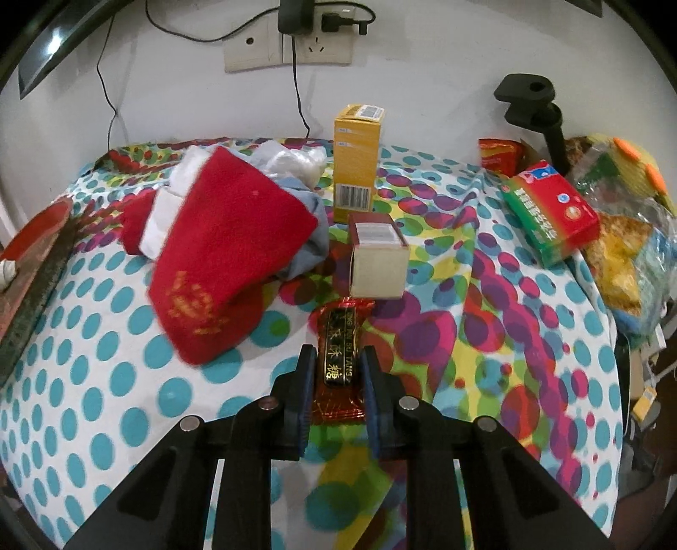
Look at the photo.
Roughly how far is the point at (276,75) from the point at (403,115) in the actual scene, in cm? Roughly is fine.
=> Roughly 18 centimetres.
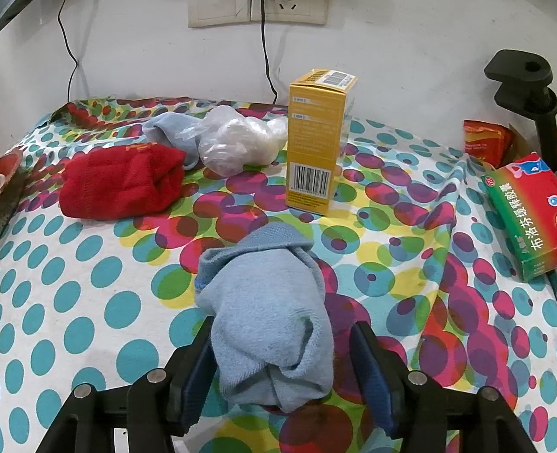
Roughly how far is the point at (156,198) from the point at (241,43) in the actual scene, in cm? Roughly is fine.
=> Roughly 23 centimetres.
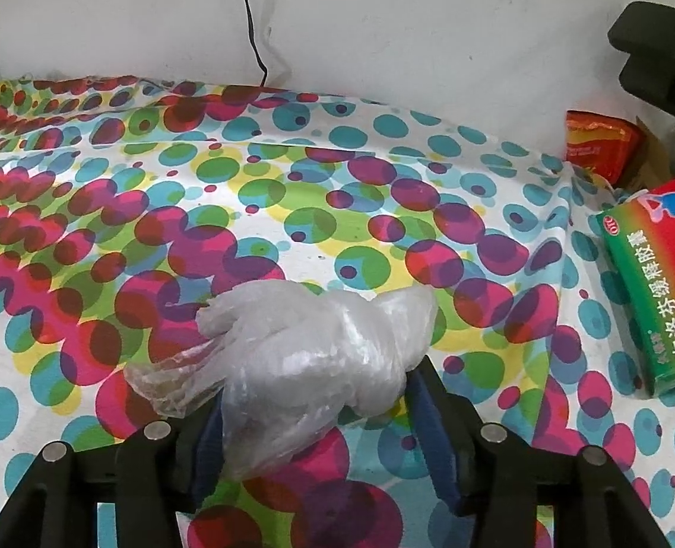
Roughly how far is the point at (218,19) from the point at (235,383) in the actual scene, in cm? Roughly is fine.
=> Roughly 26 centimetres.
